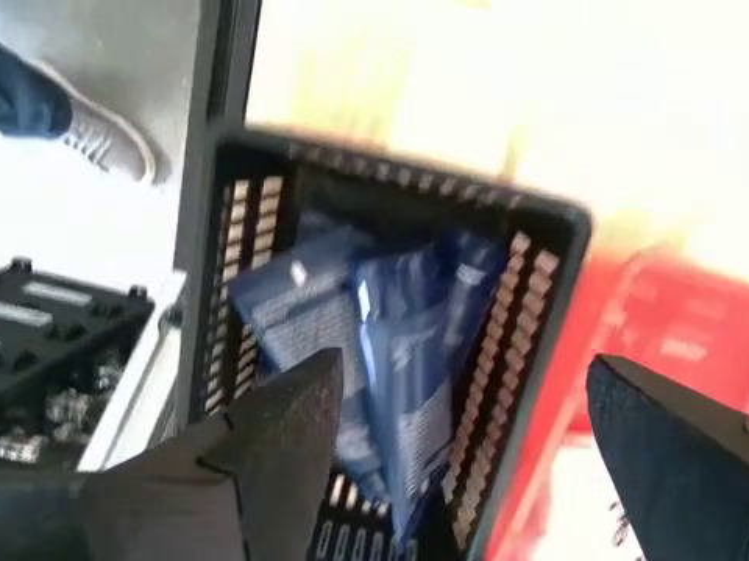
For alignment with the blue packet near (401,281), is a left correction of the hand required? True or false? True.
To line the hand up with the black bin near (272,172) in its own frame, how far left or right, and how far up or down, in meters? 0.059 meters to the left, 0.031 meters up.
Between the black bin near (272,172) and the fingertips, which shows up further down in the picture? The fingertips.
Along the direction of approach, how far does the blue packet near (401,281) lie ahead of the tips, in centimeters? 5.4 centimeters.
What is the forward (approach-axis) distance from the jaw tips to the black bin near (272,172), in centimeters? 7.6 centimeters.
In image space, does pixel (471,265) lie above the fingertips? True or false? True.
